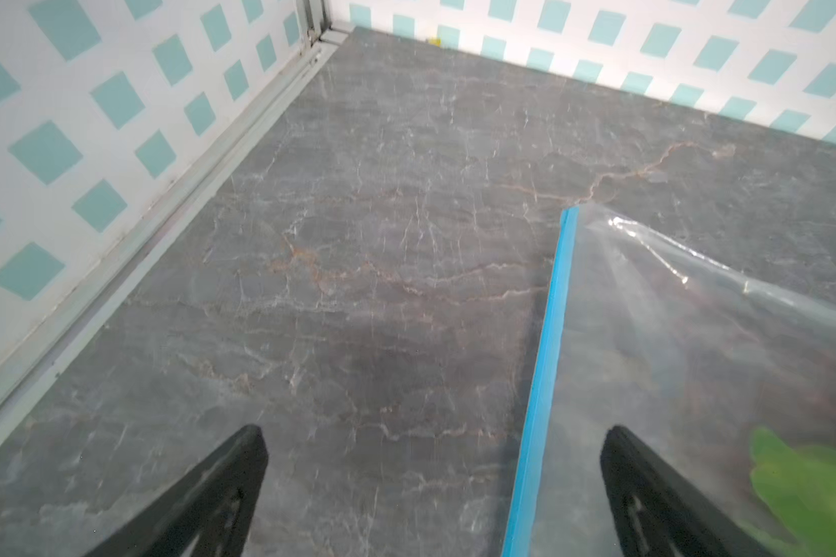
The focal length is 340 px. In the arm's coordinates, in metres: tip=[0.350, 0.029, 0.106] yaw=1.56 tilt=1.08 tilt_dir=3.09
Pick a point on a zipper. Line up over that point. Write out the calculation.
Zipper: at (545, 361)
Going straight down, the gripper lands at: (412, 477)
Error right in the image: about 0.075 m
Error up in the image: about 0.053 m
Image right, in the arm's axes = (cos(yaw), sin(yaw)) = (cos(1.56), sin(1.56)) = (0.011, 1.000)
Image up, in the arm's axes = (-sin(yaw), cos(yaw)) = (-1.000, 0.011)
Move = error right * image right + error up * image up = 0.075 * (0.011, 1.000) + 0.053 * (-1.000, 0.011) = (-0.052, 0.076) m
New position = tip + move = (0.350, 0.029) + (-0.052, 0.076) = (0.298, 0.105) m
Distance to move = sqrt((-0.052)^2 + 0.076^2) = 0.092 m
Lined up before moving (within 0.02 m)? 0.092 >= 0.02, so no
